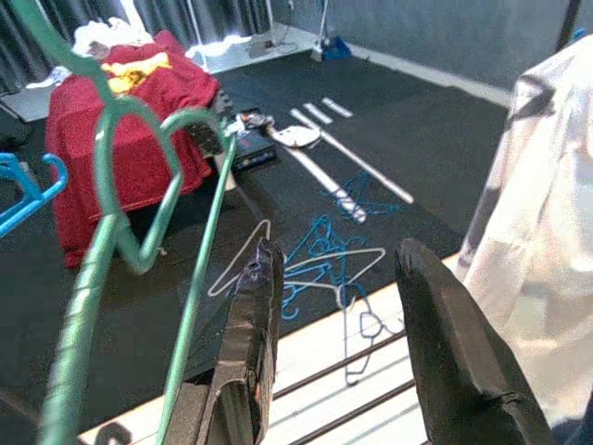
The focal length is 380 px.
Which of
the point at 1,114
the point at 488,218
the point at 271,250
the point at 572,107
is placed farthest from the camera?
the point at 1,114

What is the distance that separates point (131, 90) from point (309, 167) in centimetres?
69.4

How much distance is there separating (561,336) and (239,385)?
1.911 feet

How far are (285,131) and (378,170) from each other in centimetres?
53.3

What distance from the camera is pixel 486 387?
0.063 metres

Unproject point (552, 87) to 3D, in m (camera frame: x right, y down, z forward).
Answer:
(0.251, -0.137, 0.375)

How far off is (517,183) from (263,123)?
1.499 metres

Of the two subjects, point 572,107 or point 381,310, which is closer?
point 572,107

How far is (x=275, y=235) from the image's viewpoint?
1243mm

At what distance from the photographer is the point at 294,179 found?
4.839ft

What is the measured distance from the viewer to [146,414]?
85.0cm

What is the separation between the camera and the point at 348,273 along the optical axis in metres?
1.084

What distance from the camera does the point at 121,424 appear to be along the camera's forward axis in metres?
0.840

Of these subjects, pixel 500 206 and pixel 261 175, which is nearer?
pixel 500 206

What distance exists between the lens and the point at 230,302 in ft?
0.275

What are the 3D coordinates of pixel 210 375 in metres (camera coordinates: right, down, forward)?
(-0.015, 0.026, 0.065)

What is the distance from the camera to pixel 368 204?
51.46 inches

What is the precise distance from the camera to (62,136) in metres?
1.087

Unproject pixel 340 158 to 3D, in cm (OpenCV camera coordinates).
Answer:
(16.3, -27.3, 155.7)

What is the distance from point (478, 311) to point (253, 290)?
47 millimetres

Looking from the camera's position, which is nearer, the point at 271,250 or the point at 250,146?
the point at 271,250

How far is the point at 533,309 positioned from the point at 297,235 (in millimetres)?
803

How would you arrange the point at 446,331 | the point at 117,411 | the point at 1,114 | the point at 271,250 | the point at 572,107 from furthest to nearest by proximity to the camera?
the point at 1,114
the point at 117,411
the point at 572,107
the point at 271,250
the point at 446,331
